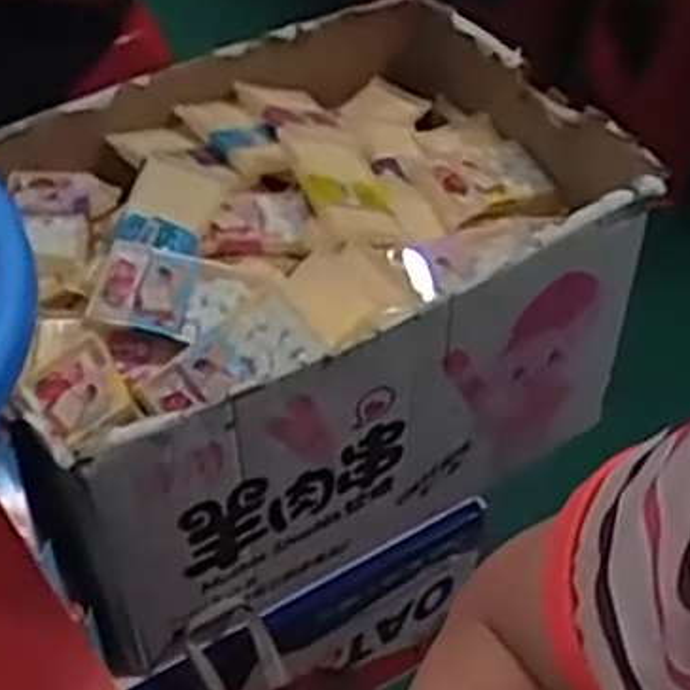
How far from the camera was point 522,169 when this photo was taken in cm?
102.0

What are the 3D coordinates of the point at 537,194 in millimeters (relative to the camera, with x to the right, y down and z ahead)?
(175, -136, 1026)

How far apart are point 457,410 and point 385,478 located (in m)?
0.085

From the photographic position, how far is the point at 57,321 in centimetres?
87.7

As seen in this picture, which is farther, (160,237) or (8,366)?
(160,237)

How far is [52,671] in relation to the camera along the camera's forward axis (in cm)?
48.3

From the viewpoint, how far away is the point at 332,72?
1097 millimetres

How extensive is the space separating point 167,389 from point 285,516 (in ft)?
0.539

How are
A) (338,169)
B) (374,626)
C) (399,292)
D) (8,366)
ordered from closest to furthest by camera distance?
(8,366)
(399,292)
(338,169)
(374,626)

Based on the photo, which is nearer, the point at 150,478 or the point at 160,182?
the point at 150,478

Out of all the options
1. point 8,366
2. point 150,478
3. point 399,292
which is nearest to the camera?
point 8,366

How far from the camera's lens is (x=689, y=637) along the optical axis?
0.948 ft

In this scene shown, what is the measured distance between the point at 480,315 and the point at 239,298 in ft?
0.611

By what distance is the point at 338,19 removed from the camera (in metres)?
1.061

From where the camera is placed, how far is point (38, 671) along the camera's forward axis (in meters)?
0.482

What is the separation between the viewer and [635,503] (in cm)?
31.6

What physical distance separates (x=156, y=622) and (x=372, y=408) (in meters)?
0.256

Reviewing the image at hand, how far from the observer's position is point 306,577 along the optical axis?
97.8 centimetres

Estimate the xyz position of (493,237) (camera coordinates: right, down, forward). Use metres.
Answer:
(0.124, -0.089, 0.937)

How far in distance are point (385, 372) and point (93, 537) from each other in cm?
25.0

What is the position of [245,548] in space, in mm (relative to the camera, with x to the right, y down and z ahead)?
(-81, 166, 897)

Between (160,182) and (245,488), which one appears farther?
(160,182)

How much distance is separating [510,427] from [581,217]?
224 millimetres
